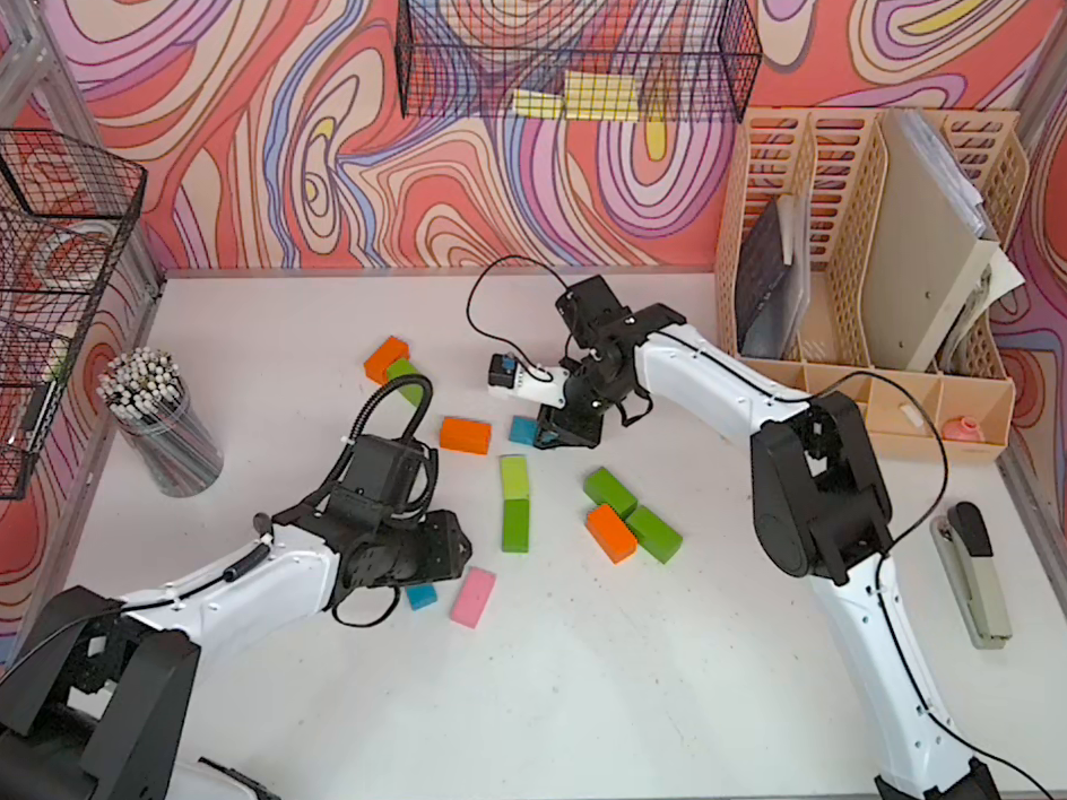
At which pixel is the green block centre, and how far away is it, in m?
(514, 516), 0.973 m
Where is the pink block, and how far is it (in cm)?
(475, 588), 92.1 cm
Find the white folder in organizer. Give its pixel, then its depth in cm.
(934, 263), 88.3 cm
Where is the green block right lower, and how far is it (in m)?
(659, 539), 0.940 m
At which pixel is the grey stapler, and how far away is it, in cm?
(963, 537), 91.3 cm
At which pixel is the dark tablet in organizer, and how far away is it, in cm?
(772, 304), 106.3 cm
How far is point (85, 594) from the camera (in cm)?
48.2
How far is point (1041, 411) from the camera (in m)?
1.051
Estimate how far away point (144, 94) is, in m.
1.031
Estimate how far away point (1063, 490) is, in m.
1.021
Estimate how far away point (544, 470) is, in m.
1.011
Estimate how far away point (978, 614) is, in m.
0.885
